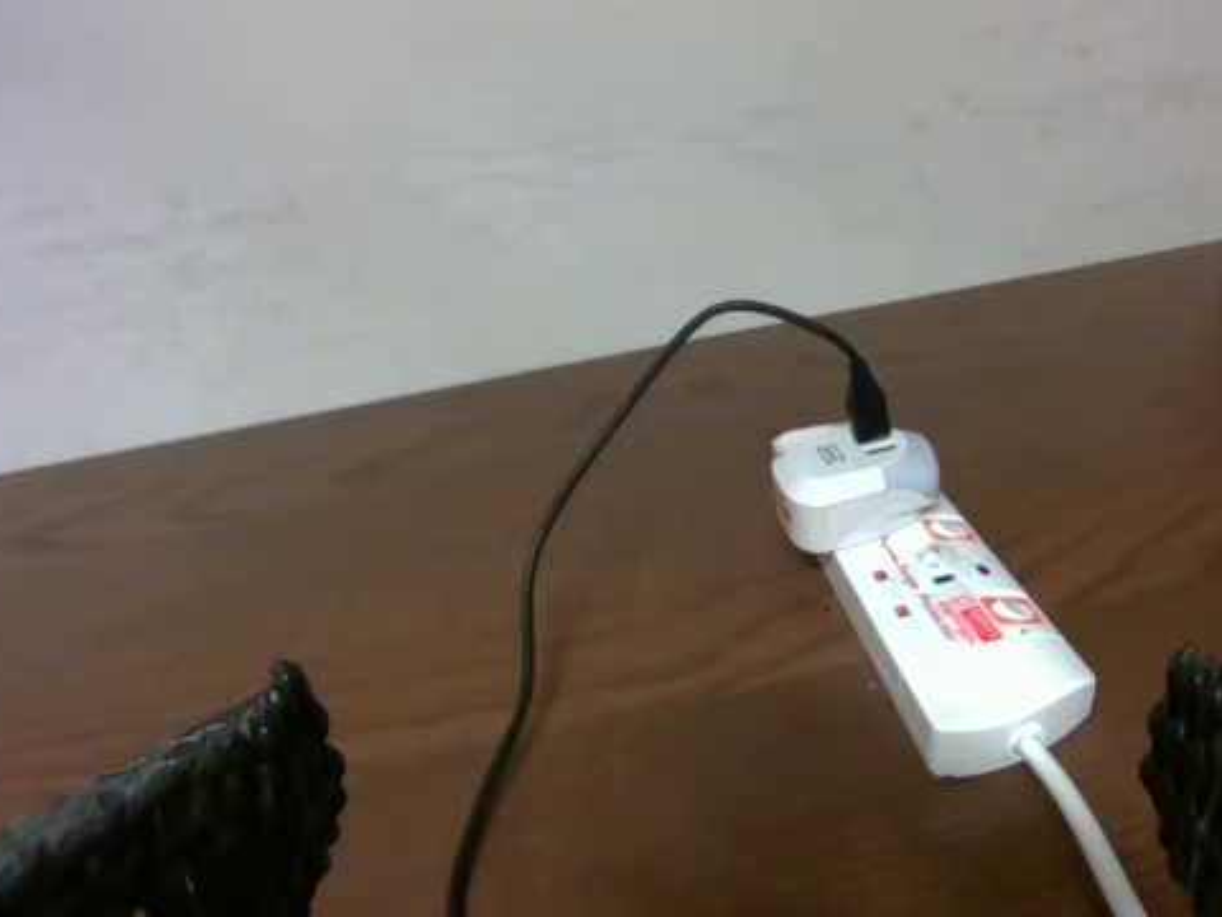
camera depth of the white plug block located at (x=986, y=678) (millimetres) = 281
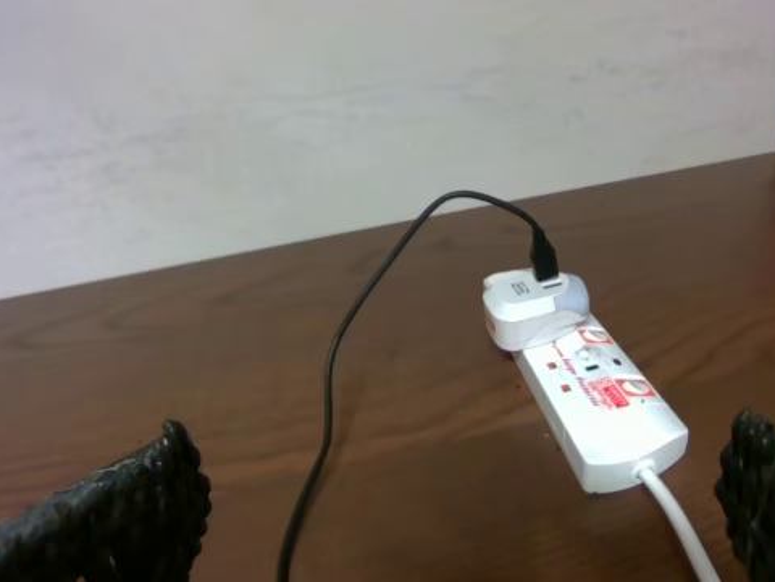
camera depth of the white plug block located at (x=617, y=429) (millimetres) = 281
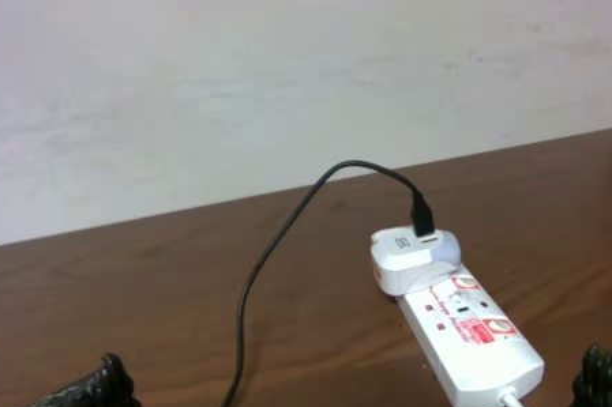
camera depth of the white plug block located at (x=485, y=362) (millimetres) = 281
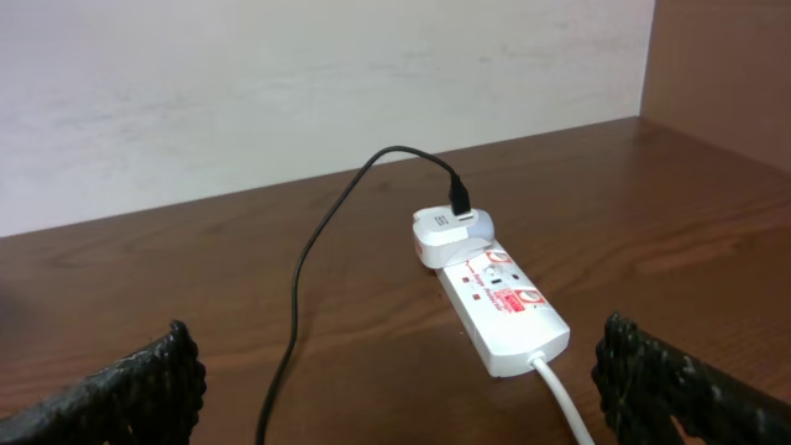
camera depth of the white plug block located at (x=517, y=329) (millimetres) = 281
